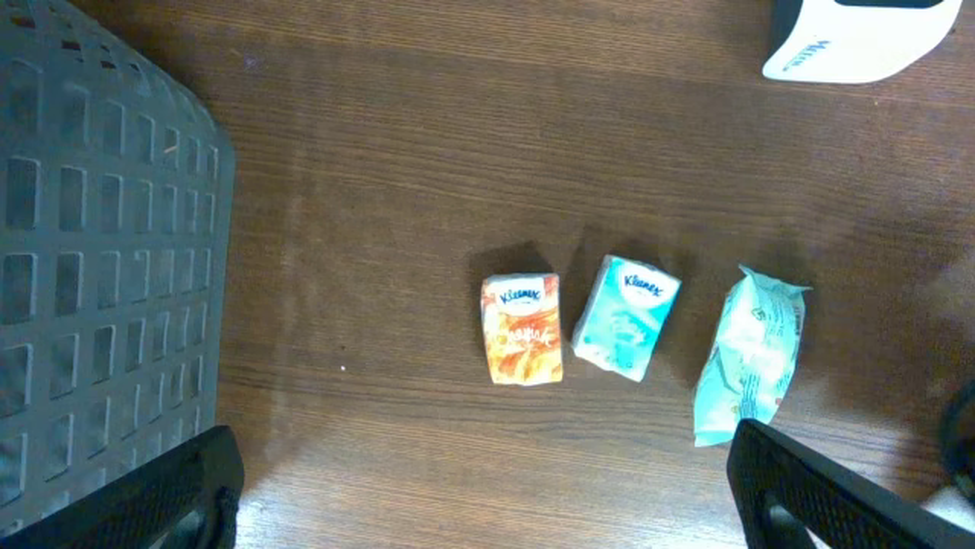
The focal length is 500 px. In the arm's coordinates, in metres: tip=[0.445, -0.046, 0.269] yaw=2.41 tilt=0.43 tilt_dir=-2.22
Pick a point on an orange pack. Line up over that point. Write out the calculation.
Orange pack: pixel (520, 296)
Spot straight below the gripper: (502, 315)
Gap right in the picture ≈ 0.013 m
Gap up in the picture ≈ 0.013 m
Picture right, in the arm's axes = (cos(yaw), sin(yaw)) = (cos(2.41), sin(2.41)) = (-0.744, 0.668)
Picture up, in the arm's axes = (-sin(yaw), cos(yaw)) = (-0.668, -0.744)
Move = gap right × picture right + gap up × picture up = 0.013 × (-0.744, 0.668) + 0.013 × (-0.668, -0.744) = (-0.018, -0.001) m
Target = tip + move = (0.445, -0.046) + (-0.018, -0.001) = (0.427, -0.047) m
Distance to move = √((-0.018)² + (-0.001)²) = 0.018 m
Already lined up (within 0.02 m)? 0.018 < 0.02, so yes
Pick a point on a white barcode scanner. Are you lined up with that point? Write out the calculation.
White barcode scanner: pixel (844, 40)
Spot straight below the gripper: (502, 315)
Gap right in the picture ≈ 0.210 m
Gap up in the picture ≈ 0.175 m
Picture right, in the arm's axes = (cos(yaw), sin(yaw)) = (cos(2.41), sin(2.41)) = (-0.744, 0.668)
Picture up, in the arm's axes = (-sin(yaw), cos(yaw)) = (-0.668, -0.744)
Move = gap right × picture right + gap up × picture up = 0.210 × (-0.744, 0.668) + 0.175 × (-0.668, -0.744) = (-0.273, 0.010) m
Target = tip + move = (0.445, -0.046) + (-0.273, 0.010) = (0.172, -0.036) m
Distance to move = √((-0.273)² + 0.010²) = 0.273 m
Lined up (within 0.02 m)? 0.273 ≥ 0.02, so no
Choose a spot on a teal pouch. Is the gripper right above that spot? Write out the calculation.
Teal pouch: pixel (747, 375)
Spot straight below the gripper: (502, 315)
Gap right in the picture ≈ 0.163 m
Gap up in the picture ≈ -0.036 m
Picture right, in the arm's axes = (cos(yaw), sin(yaw)) = (cos(2.41), sin(2.41)) = (-0.744, 0.668)
Picture up, in the arm's axes = (-sin(yaw), cos(yaw)) = (-0.668, -0.744)
Move = gap right × picture right + gap up × picture up = 0.163 × (-0.744, 0.668) + (-0.036) × (-0.668, -0.744) = (-0.097, 0.136) m
Target = tip + move = (0.445, -0.046) + (-0.097, 0.136) = (0.348, 0.090) m
Distance to move = √((-0.097)² + 0.136²) = 0.167 m
Lined up (within 0.02 m)? 0.167 ≥ 0.02, so no
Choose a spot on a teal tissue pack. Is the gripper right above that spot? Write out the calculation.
Teal tissue pack: pixel (634, 290)
Spot straight below the gripper: (502, 315)
Gap right in the picture ≈ 0.091 m
Gap up in the picture ≈ 0.018 m
Picture right, in the arm's axes = (cos(yaw), sin(yaw)) = (cos(2.41), sin(2.41)) = (-0.744, 0.668)
Picture up, in the arm's axes = (-sin(yaw), cos(yaw)) = (-0.668, -0.744)
Move = gap right × picture right + gap up × picture up = 0.091 × (-0.744, 0.668) + 0.018 × (-0.668, -0.744) = (-0.080, 0.047) m
Target = tip + move = (0.445, -0.046) + (-0.080, 0.047) = (0.365, 0.001) m
Distance to move = √((-0.080)² + 0.047²) = 0.093 m
Lined up (within 0.02 m)? 0.093 ≥ 0.02, so no
